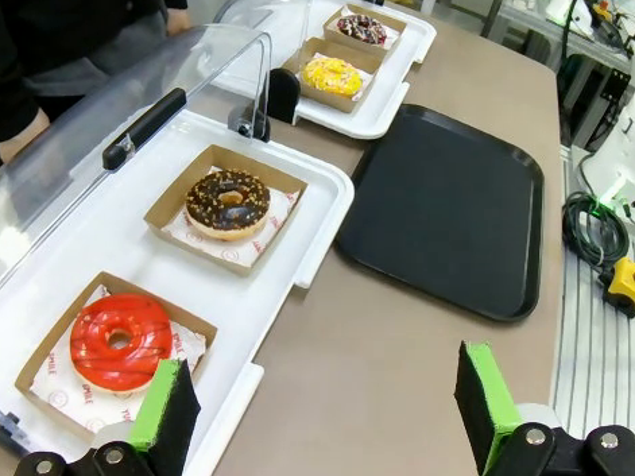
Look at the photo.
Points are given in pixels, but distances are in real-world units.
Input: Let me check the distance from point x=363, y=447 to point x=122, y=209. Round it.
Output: approx. 0.36 m
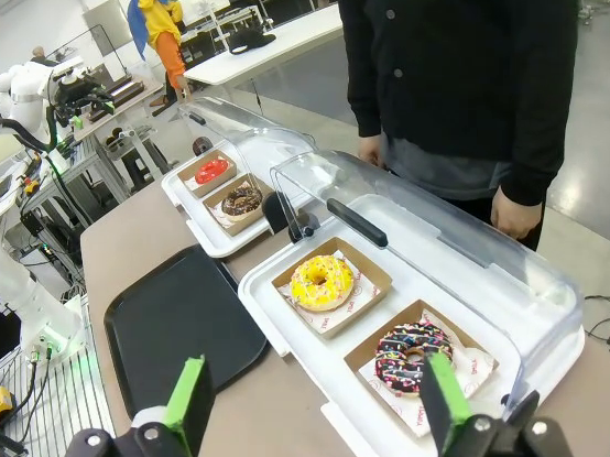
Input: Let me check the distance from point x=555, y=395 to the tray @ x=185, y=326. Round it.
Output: approx. 0.56 m
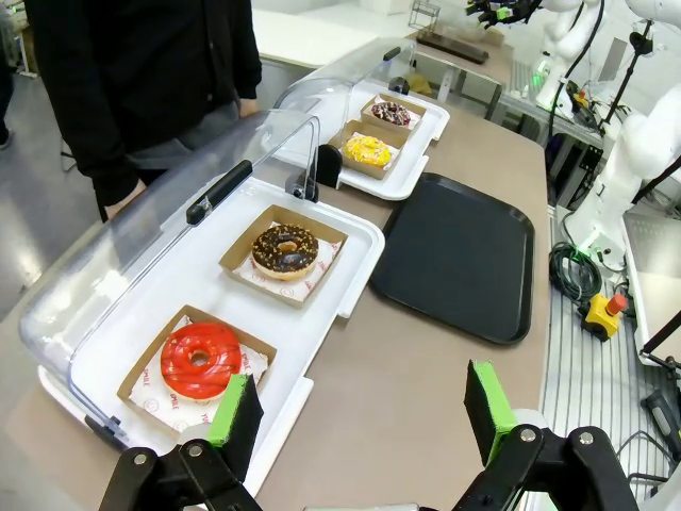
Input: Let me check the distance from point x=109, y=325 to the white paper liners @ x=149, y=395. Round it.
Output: approx. 0.12 m
